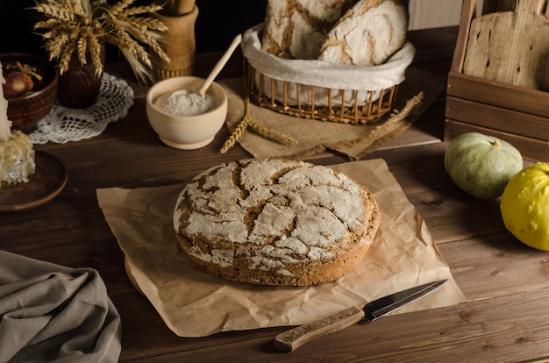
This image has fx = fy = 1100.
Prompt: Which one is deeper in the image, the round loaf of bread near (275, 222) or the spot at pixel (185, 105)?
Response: The spot at pixel (185, 105).

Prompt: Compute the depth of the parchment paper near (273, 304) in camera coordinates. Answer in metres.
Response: 1.35 meters.

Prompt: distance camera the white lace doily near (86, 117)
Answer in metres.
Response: 1.65 meters.

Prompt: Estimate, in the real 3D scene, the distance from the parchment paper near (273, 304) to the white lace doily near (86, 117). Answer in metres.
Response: 0.48 meters.

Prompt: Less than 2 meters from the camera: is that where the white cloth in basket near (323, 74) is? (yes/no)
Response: Yes.

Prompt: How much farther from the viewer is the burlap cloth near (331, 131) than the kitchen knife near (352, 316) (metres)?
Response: 0.32 meters.

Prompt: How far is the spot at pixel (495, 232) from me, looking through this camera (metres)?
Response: 1.47 meters.

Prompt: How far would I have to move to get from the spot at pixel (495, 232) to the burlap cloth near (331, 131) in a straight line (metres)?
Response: 0.31 meters.

